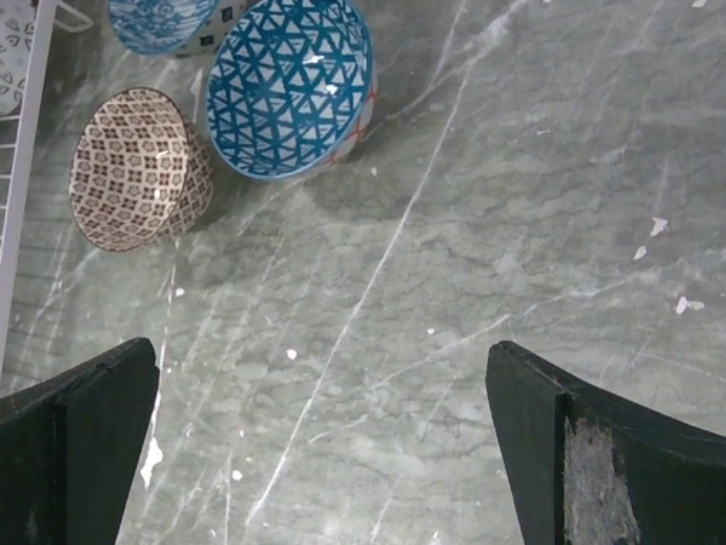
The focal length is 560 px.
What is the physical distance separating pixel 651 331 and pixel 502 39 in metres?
0.18

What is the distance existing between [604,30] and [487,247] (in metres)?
0.13

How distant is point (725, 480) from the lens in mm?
62

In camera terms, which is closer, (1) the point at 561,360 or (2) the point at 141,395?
(2) the point at 141,395

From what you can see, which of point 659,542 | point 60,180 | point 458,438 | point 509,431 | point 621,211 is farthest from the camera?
point 60,180

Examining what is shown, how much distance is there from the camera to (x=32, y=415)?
8.6cm

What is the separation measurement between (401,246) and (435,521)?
0.528ft

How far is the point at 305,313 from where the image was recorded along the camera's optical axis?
1.214ft

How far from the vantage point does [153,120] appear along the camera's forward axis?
40.4 cm

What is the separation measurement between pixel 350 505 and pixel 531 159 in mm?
231

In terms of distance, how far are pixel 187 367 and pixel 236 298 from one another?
66 mm

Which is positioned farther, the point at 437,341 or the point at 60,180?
the point at 60,180

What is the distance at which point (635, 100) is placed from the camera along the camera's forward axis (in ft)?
0.97

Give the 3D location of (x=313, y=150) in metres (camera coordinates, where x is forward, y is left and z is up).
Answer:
(0.367, 0.033, 0.080)

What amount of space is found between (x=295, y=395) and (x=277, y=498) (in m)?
0.07

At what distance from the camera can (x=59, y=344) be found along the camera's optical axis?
47.7 centimetres

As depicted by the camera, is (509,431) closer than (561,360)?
Yes

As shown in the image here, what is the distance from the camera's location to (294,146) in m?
0.37

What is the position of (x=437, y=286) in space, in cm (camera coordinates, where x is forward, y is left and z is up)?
(33.3, -4.3, -0.8)

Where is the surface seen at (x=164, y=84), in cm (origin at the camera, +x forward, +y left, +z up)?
(45.3, 16.2, 15.3)

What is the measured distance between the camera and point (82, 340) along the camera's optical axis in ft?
1.52

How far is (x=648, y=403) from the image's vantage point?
278mm

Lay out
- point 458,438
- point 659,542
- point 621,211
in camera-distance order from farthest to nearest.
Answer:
point 458,438 > point 621,211 > point 659,542
